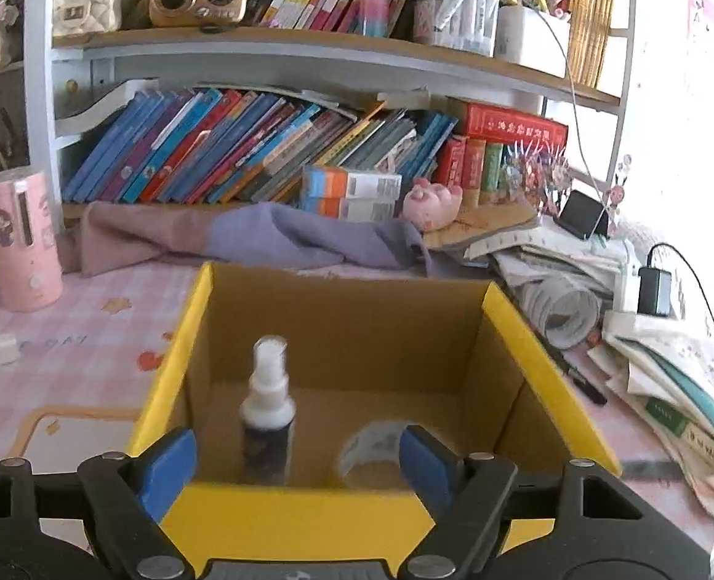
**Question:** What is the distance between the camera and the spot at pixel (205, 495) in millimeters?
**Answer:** Approximately 165 millimetres.

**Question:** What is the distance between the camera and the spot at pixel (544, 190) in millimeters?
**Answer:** Approximately 746 millimetres.

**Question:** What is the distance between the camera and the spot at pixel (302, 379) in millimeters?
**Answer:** Approximately 408 millimetres.

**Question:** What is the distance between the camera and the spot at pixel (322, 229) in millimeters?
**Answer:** Approximately 667 millimetres.

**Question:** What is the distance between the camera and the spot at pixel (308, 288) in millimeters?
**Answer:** Approximately 366 millimetres.

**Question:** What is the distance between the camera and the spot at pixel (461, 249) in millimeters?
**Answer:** Approximately 668 millimetres.

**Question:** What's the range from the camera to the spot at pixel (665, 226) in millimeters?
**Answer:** Its depth is about 1117 millimetres.

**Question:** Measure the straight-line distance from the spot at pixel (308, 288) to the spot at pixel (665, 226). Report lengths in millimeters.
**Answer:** Somewhere around 1225 millimetres.

